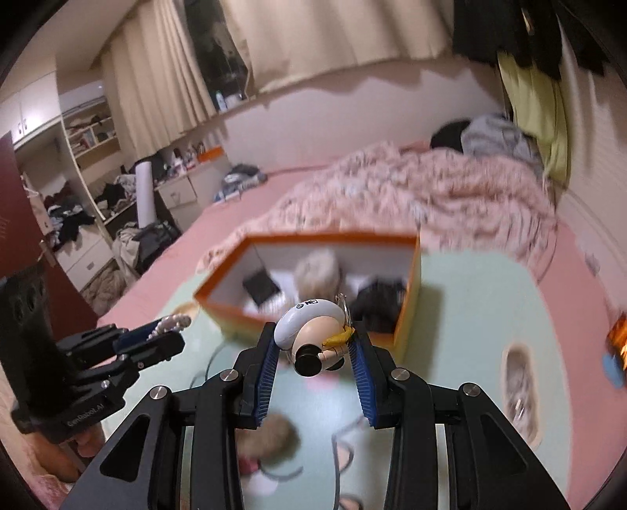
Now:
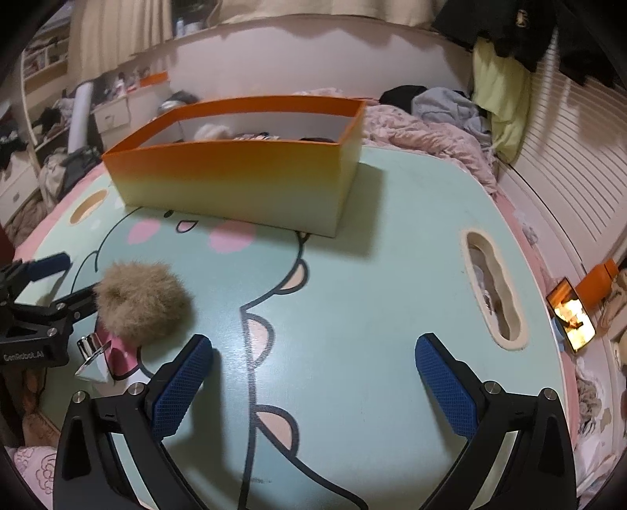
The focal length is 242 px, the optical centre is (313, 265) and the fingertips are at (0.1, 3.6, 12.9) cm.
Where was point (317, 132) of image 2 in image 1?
[383, 268]
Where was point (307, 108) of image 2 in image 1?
[371, 244]
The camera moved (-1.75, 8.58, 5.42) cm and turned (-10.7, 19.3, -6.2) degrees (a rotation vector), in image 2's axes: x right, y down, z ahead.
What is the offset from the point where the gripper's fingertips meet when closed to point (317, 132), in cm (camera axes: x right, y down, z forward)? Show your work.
Match in image 1: (383, 268)
Lens distortion: too large to triangulate
Estimated depth ≈ 22.5 cm
Right of the camera ≈ 0.4 cm
Down from the camera ≈ -14.0 cm
From the fingertips = (right, down, depth) - fingertips = (0.4, -14.0, 22.5) - (0.1, 3.6, 12.9) = (0.3, -17.6, 9.6) cm
Would the fingertips close on that exact spot? no
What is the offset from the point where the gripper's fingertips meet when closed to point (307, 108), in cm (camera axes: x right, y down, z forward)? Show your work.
Match in image 1: (371, 244)
Lens distortion: too large to triangulate
Estimated depth ≈ 21.0 cm
Right of the camera ≈ -0.6 cm
Down from the camera ≈ -16.1 cm
From the fingertips = (right, down, depth) - fingertips = (-0.6, -16.1, 21.0) - (0.1, 3.6, 12.9) = (-0.7, -19.7, 8.1) cm
Would the fingertips close on that exact spot? no
